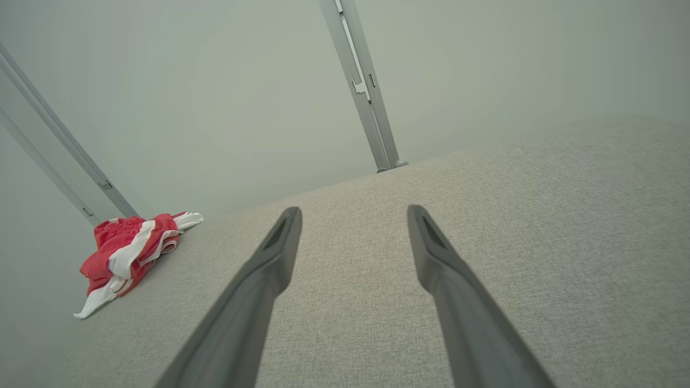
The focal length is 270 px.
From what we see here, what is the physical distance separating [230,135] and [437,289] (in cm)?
85.6

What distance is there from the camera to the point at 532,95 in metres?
0.670

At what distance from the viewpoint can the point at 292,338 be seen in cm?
25.1

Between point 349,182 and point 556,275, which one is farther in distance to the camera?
point 349,182

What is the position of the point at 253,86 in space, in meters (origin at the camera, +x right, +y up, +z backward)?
(-0.254, 0.298, -0.737)

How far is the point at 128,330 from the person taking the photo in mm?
356

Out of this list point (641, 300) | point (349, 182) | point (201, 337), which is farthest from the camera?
point (349, 182)

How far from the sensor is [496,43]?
2.051ft

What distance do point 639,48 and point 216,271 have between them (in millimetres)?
1013

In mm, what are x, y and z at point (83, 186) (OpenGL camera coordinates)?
(-908, 24, -890)

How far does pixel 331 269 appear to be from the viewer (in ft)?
1.002

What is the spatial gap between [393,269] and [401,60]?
0.583 metres

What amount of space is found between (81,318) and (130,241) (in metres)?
0.151

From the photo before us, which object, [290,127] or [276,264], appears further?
[290,127]

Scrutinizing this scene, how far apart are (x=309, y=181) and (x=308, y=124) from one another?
188 mm

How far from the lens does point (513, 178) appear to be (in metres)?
0.334

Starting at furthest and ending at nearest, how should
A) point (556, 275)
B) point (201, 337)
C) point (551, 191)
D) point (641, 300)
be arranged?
point (551, 191) → point (556, 275) → point (641, 300) → point (201, 337)

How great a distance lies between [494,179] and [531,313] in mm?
195

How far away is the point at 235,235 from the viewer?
1.544 feet

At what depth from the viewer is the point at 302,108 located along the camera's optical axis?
754mm

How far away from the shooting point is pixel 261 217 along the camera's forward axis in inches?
19.73

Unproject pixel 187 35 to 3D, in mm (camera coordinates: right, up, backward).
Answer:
(-416, 418, -689)
